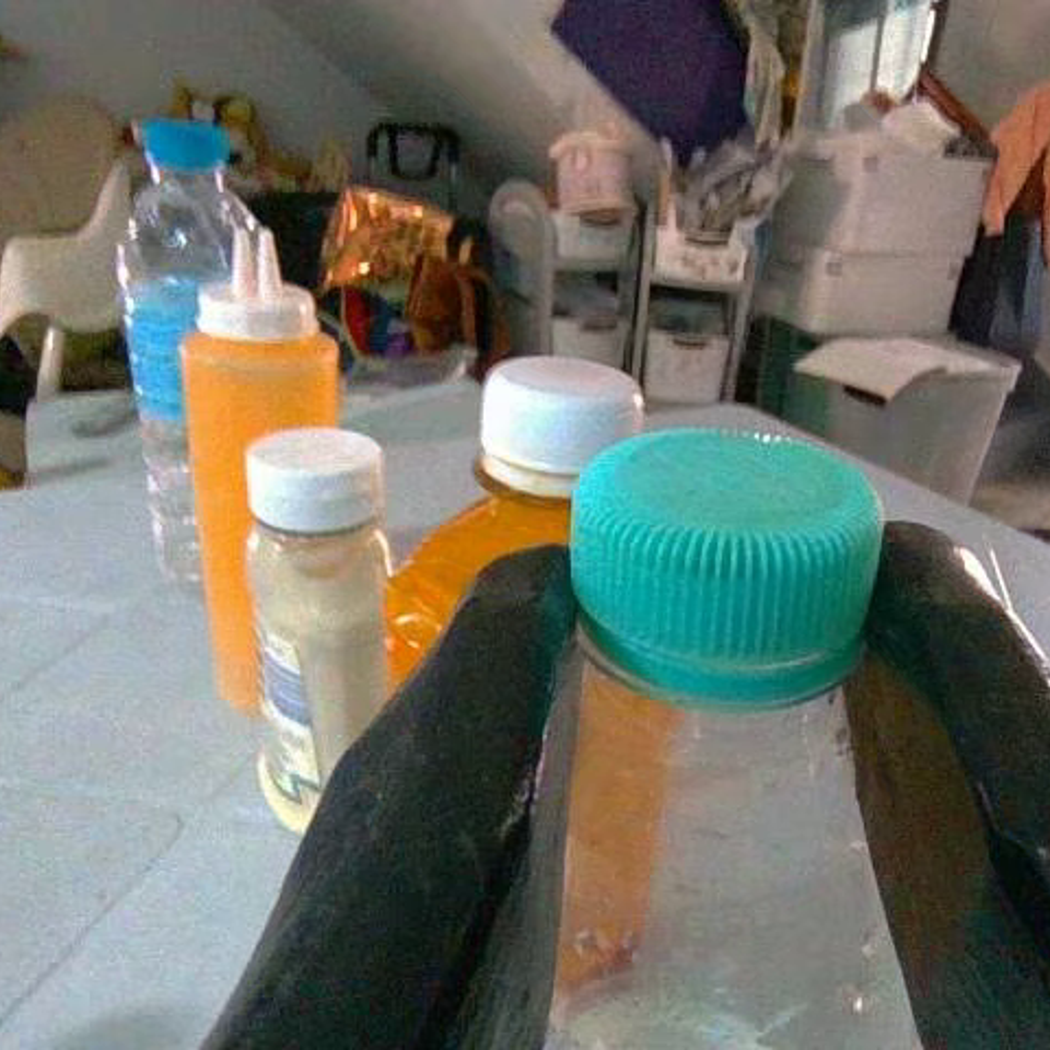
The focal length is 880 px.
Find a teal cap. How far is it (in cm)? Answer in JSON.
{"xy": [725, 547], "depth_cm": 7.6}
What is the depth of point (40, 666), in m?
0.375
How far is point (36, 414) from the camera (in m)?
1.179
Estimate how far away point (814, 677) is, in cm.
8.2
